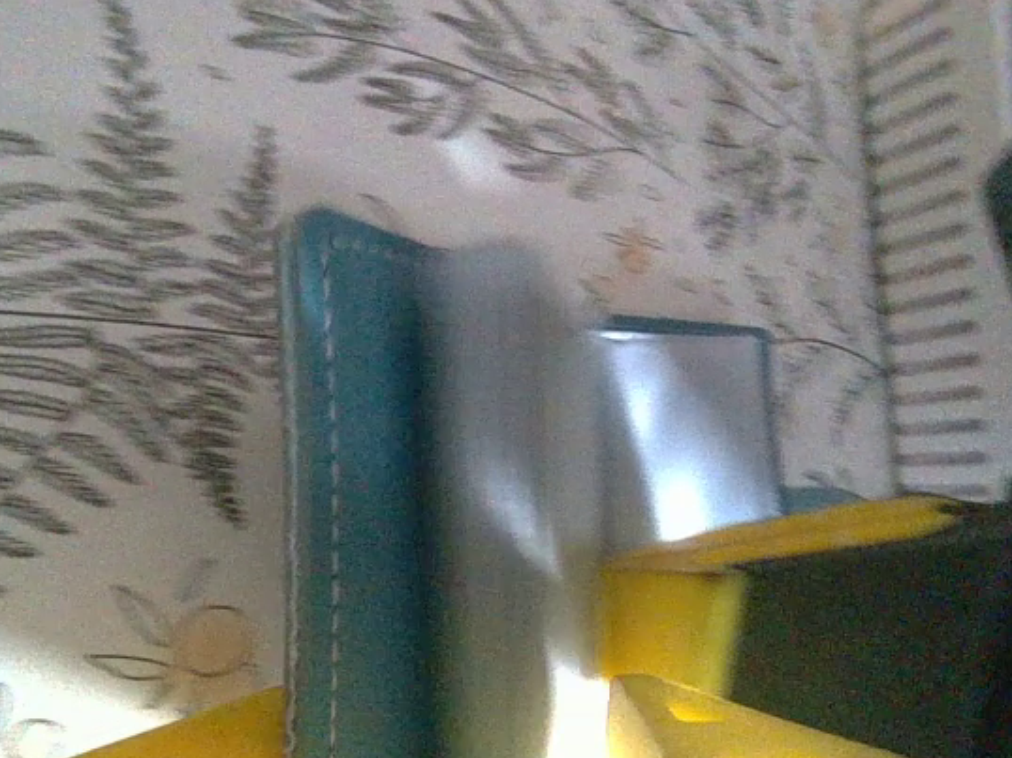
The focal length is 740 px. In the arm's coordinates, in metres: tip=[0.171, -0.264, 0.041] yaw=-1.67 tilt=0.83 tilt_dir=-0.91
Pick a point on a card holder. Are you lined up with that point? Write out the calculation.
Card holder: pixel (354, 563)
Going straight down, the gripper lands at: (398, 694)
Gap right in the image ≈ -0.006 m
Gap up in the image ≈ 0.020 m
Image right, in the arm's axes = (cos(yaw), sin(yaw)) = (cos(-1.67), sin(-1.67)) = (-0.099, -0.995)
Image up, in the arm's axes = (-sin(yaw), cos(yaw)) = (0.995, -0.099)
Move = gap right · image right + gap up · image up = -0.006 · (-0.099, -0.995) + 0.020 · (0.995, -0.099) = (0.020, 0.004) m
Target = tip + move = (0.171, -0.264) + (0.020, 0.004) = (0.191, -0.260) m
Distance to move = √(0.020² + 0.004²) = 0.02040 m
Lined up (within 0.02 m)? 0.02040 ≥ 0.02, so no
